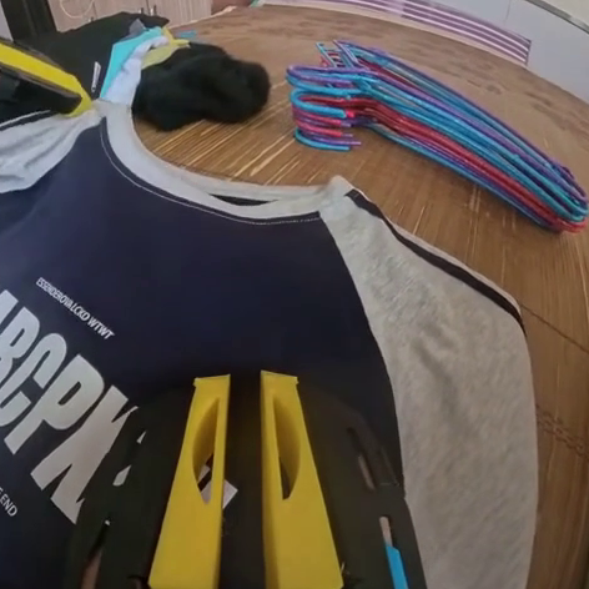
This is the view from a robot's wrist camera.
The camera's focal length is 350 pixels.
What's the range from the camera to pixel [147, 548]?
5.1 centimetres

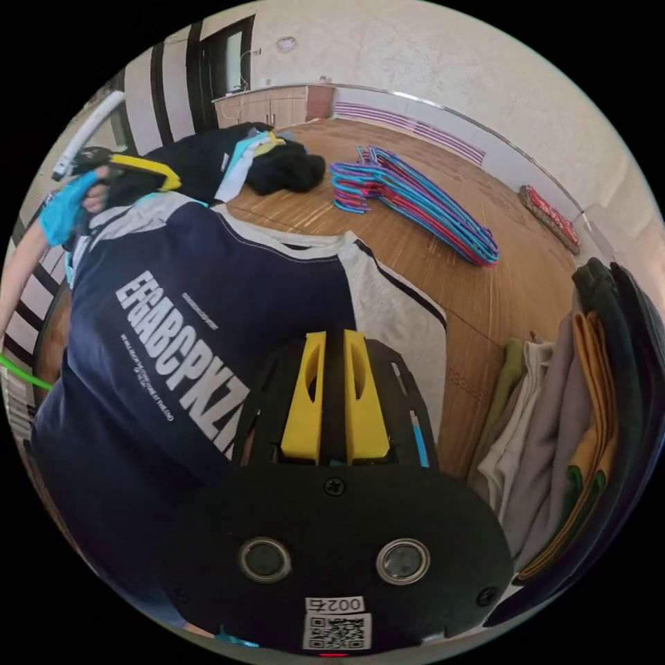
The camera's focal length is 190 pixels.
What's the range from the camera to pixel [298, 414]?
7.0 centimetres

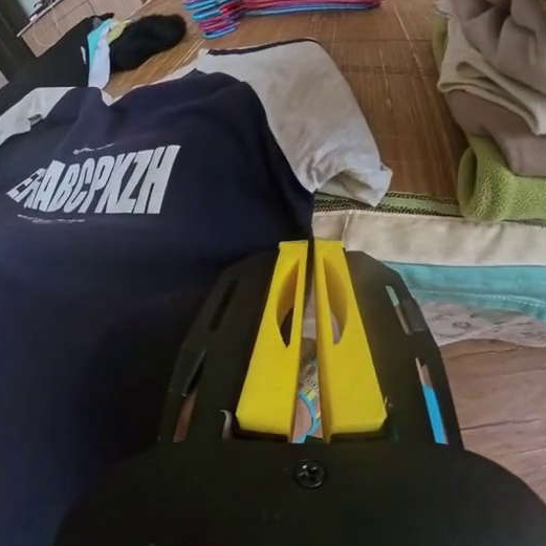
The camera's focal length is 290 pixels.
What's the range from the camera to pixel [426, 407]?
6.0 centimetres

